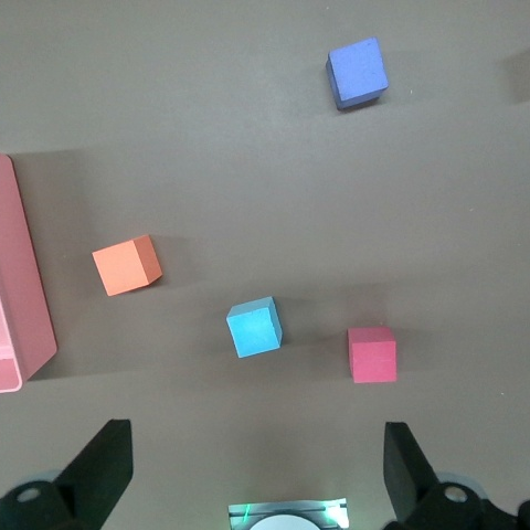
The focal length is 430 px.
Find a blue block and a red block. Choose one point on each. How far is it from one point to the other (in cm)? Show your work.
Blue block: pixel (356, 65), depth ≈ 50.3 cm
Red block: pixel (370, 345), depth ≈ 57.4 cm
Gap in the image plane ≈ 34.3 cm
Depth gap = 57.4 - 50.3 = 7.1 cm
Straight-line distance = √(gap in the image plane² + depth gap²) = √(34.3² + 7.1²) = 35.0 cm
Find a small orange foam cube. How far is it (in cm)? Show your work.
Location: (127, 265)
Edge pixels: (101, 274), (156, 257)
Size in pixels = √((156 - 101)² + (274 - 257)²) = 58 px
Real size ≈ 7.6 cm
Depth = focal length · real size / size in pixels = 430 · 7.6 / 58 = 56.3 cm
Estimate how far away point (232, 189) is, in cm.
59.8
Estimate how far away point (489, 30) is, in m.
0.545
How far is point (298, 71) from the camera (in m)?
0.563
